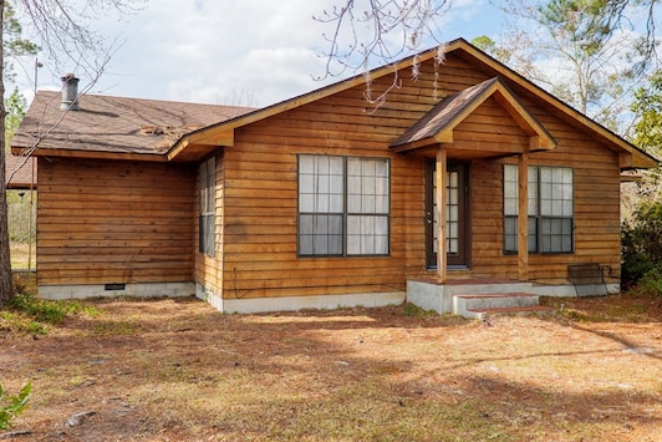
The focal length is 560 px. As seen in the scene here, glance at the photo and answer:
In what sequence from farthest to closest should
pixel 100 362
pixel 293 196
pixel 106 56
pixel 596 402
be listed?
pixel 106 56 > pixel 293 196 > pixel 100 362 > pixel 596 402

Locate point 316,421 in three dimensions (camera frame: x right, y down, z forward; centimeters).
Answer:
(-11, 151, 427)

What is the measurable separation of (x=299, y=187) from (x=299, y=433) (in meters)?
6.13

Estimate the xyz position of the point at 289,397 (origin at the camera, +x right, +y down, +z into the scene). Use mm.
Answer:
(-362, 1532, 4893)

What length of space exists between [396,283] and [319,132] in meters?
3.07

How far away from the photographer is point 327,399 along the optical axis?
16.0 feet

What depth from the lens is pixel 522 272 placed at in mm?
10183

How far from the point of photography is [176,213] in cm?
1186

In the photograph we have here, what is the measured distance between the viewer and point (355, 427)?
414 cm

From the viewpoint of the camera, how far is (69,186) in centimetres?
1102

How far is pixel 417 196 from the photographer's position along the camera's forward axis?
10.4 m

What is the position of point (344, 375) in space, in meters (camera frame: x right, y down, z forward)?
(0.13, 1.57, 5.74)

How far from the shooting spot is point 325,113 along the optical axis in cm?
987

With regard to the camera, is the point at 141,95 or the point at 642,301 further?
the point at 141,95

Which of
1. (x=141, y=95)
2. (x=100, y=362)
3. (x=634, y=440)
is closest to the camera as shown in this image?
(x=634, y=440)

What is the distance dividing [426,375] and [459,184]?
5743 millimetres

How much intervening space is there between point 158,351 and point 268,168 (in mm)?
3849

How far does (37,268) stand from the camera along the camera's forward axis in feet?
35.6

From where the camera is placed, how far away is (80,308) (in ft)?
31.2

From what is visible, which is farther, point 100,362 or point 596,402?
point 100,362

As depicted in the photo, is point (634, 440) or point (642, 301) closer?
point (634, 440)

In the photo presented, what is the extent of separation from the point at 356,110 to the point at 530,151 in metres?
3.12

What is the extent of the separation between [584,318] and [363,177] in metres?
4.37
